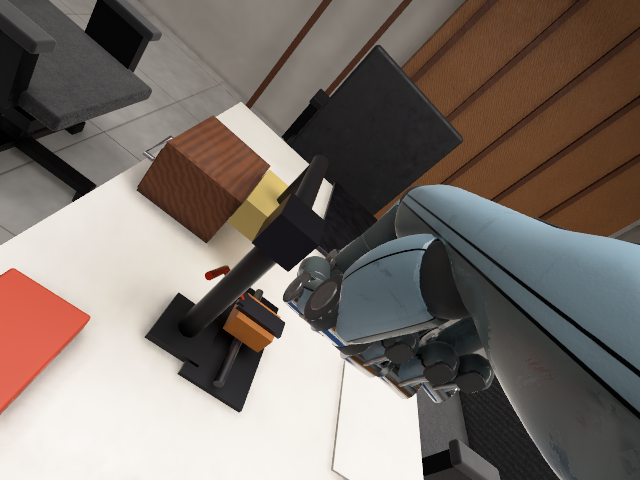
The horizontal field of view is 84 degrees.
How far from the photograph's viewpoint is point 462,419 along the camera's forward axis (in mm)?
1658

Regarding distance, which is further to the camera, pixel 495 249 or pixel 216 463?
pixel 216 463

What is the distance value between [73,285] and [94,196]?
0.220 metres

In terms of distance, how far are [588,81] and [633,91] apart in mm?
349

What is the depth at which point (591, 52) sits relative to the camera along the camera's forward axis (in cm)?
264.3

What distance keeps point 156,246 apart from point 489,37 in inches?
116.74

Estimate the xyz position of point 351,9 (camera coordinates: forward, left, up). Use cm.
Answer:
(291.5, -25.9, 189.6)

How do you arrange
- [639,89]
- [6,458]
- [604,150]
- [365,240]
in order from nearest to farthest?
1. [365,240]
2. [6,458]
3. [639,89]
4. [604,150]

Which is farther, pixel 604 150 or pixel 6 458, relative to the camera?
pixel 604 150

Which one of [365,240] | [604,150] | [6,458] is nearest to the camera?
[365,240]

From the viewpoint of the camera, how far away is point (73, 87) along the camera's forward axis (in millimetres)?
1207

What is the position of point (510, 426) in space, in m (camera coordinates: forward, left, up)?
(1.469, -0.790, -0.773)

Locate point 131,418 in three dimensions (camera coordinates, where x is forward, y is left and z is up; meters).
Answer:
(0.548, 0.292, -0.276)

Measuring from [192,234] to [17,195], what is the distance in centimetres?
103.9

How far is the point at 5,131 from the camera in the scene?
55.32 inches

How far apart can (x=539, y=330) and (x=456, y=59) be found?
326.5cm

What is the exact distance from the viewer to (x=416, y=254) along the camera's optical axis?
10.7cm

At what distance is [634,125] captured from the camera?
2.853m

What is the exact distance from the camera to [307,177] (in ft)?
2.187

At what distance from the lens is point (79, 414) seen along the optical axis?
1.663ft

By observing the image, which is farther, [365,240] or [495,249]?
[365,240]

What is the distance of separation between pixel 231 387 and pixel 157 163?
49.9 cm

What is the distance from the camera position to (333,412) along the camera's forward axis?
83.6 centimetres
